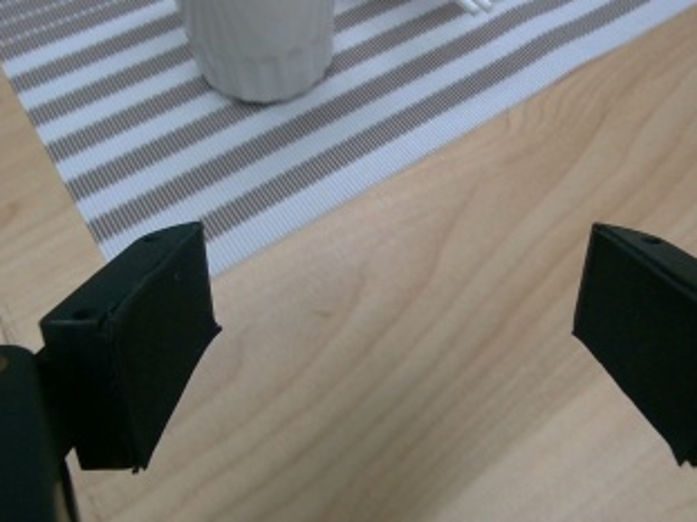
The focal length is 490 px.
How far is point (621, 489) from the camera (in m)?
0.16
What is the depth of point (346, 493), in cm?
15.2
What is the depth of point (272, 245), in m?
0.19
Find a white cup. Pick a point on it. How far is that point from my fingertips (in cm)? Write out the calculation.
Where the fingertips would meet: pixel (387, 248), depth ≈ 10.8 cm
White cup: pixel (261, 39), depth ≈ 19.1 cm
Forward = object depth - fingertip depth = 19.1 - 10.8 = 8.3 cm
Right of the fingertips ≈ -4.6 cm
Down from the fingertips ≈ -8.6 cm
Distance = sqrt(forward^2 + right^2 + down^2) = sqrt(8.3^2 + (-4.6)^2 + (-8.6)^2) = 12.8 cm
